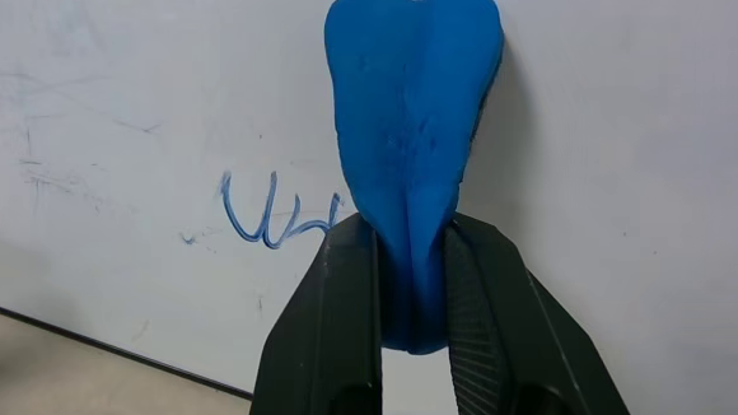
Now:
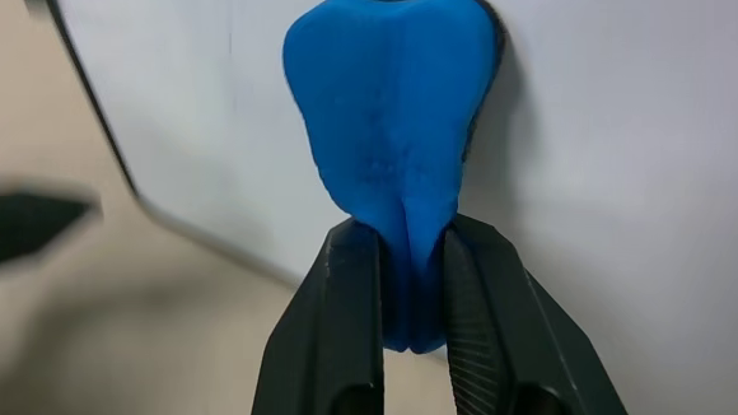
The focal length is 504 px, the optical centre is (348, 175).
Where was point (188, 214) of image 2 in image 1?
[3, 297]
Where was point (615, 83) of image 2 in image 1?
[248, 155]
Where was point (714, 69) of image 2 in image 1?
[286, 144]
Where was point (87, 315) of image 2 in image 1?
out of view
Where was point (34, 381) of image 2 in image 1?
out of view
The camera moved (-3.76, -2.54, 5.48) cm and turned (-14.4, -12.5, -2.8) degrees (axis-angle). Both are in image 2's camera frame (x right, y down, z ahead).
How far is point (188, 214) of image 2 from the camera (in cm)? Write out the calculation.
In image 1: (3, 297)
Lens distortion: small
Corrected for the turn = (3, 297) rotated by (14.4, 12.5, 2.8) degrees = (149, 149)
Shift in y = 149 - 214 = -65 px
Pixels from centre = 149 - 175 = -26 px
Depth = (focal length · move down - pixels from centre · move ahead) / shift = (504 · (-2.54) - (-26) · 5.48) / (-65) = (-1280.16 - (-142.48)) / (-65) = -1137.68 / (-65) = 17.5 cm
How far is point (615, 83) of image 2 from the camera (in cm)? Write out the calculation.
In image 1: (248, 155)
Lens distortion: small
Corrected for the turn = (248, 155) rotated by (14.4, 12.5, 2.8) degrees = (362, 23)
Shift in x = 362 - 615 = -253 px
Pixels from centre = 362 - 348 = 14 px
Depth = (focal length · move right - pixels from centre · move ahead) / shift = (504 · (-3.76) - 14 · 5.48) / (-253) = (-1895.04 - 76.72) / (-253) = -1971.76 / (-253) = 7.8 cm
